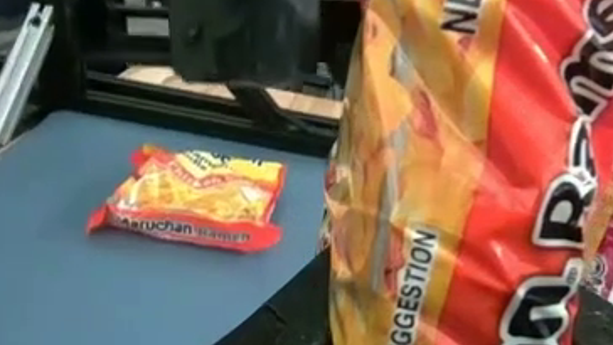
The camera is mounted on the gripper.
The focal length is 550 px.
Prompt: Camera distance of the orange maruchan packet at (199, 196)?
Response: 16.0 inches

Prompt: Before the grasp: does the orange maruchan packet at (199, 196) fit within a 7 inches grip aperture? Yes or no?
Response: yes

